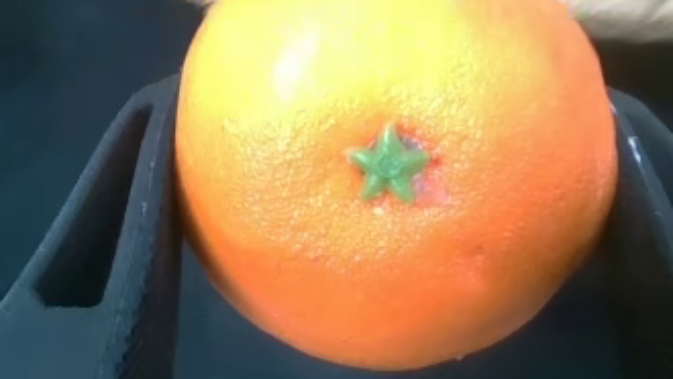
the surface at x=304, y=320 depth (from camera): 10 cm
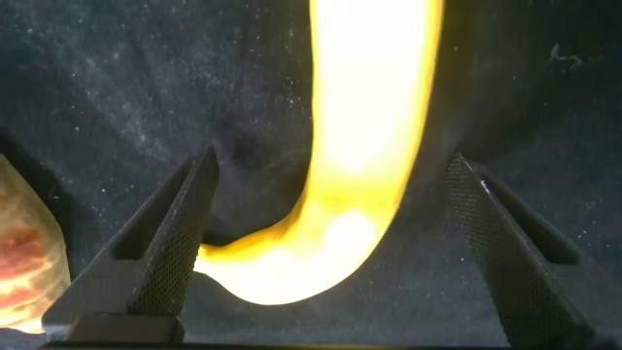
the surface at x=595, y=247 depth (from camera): 14 cm
